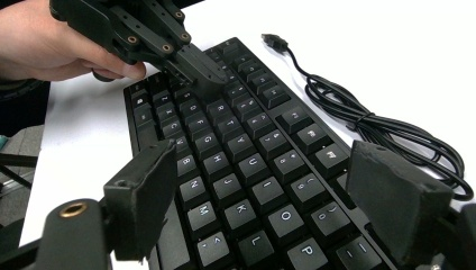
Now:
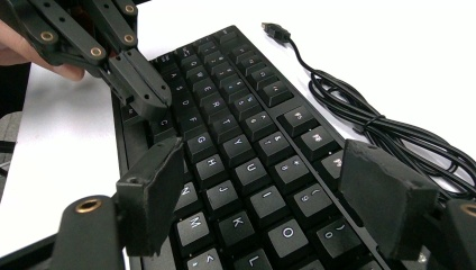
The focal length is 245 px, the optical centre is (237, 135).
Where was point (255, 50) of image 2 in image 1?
[255, 58]
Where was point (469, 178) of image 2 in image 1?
[451, 166]
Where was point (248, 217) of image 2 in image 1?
[250, 204]
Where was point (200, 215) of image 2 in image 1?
[208, 204]
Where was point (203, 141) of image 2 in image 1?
[209, 140]
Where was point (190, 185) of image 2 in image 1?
[198, 178]
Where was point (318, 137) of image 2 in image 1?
[312, 133]
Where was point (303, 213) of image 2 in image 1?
[299, 199]
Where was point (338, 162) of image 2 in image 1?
[330, 154]
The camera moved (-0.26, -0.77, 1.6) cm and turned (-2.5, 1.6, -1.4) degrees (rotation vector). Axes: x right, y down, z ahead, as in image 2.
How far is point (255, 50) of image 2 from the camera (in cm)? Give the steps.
Same point in image 1: (255, 58)
Lens distortion: small
Corrected for the turn = (255, 58) rotated by (2.5, -1.6, 1.4) degrees = (250, 47)
Shift in x = 250 - 255 = -5 px, too small to triangulate
Depth by eye ≈ 20.5 cm
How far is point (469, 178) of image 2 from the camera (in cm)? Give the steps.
Same point in image 1: (451, 166)
Lens distortion: small
Corrected for the turn = (451, 166) rotated by (2.5, -1.6, 1.4) degrees = (438, 160)
Shift in x = 438 - 469 = -31 px
Pixels from centre = 438 - 237 = 201 px
Depth = (focal length * move right - pixels from centre * move ahead) / shift = (245 * (-0.26) - 201 * 1.6) / (-31) = (-63.7 - 321.6) / (-31) = -385.3 / (-31) = 12.4 cm
